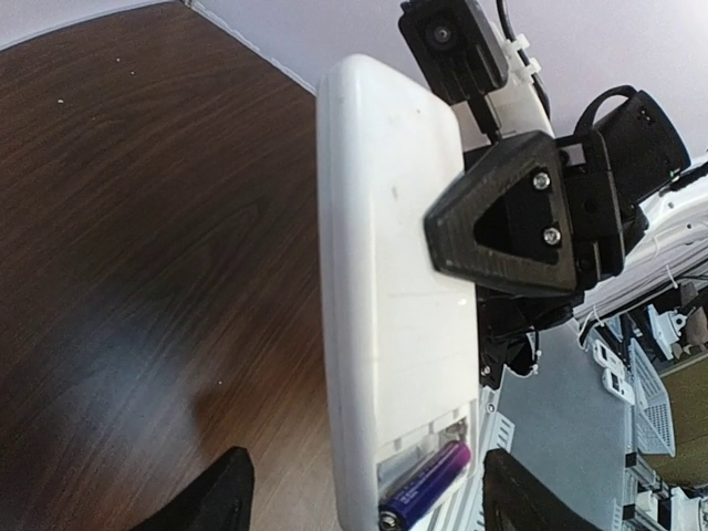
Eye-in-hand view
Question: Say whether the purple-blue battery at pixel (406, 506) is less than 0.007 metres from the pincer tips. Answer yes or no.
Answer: no

